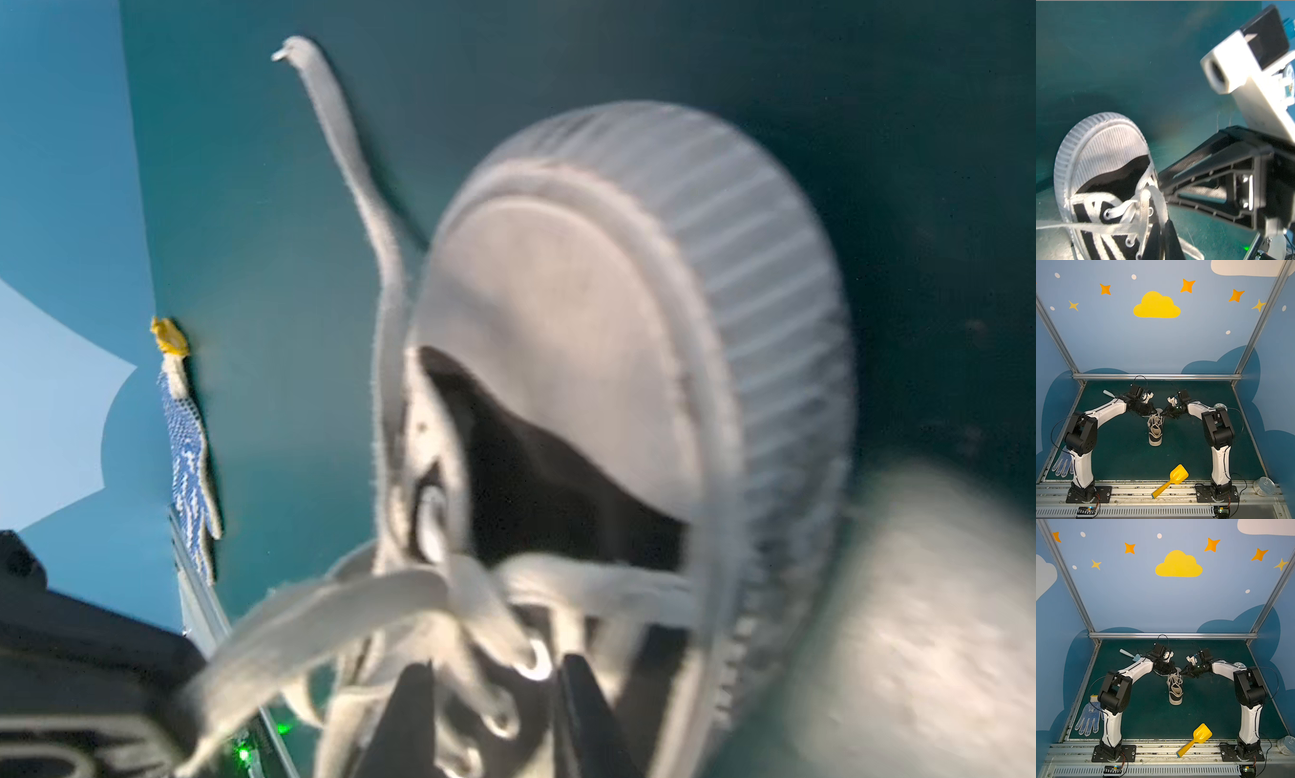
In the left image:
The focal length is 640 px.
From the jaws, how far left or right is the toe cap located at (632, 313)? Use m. 0.022 m right
